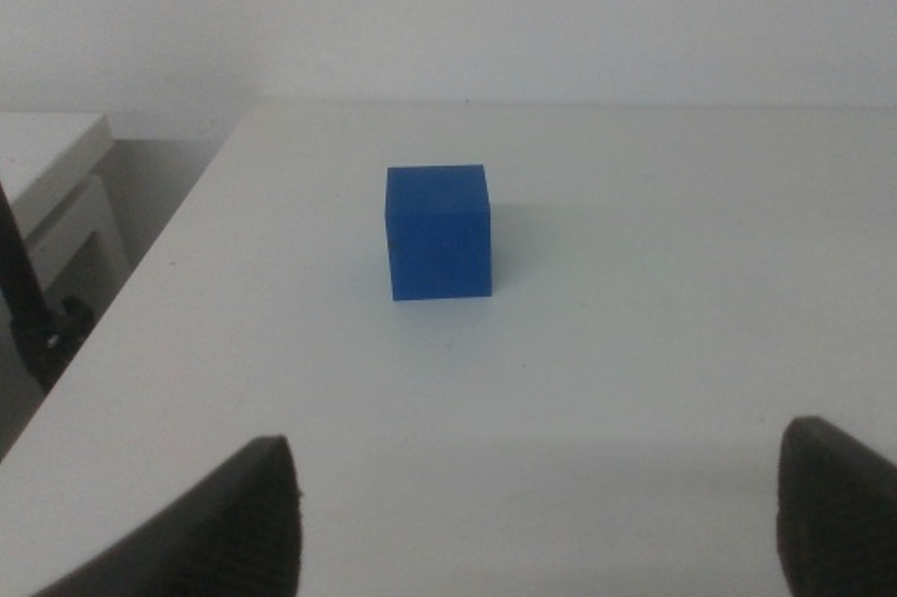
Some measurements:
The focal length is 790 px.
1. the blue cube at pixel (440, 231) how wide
roughly 4.9cm
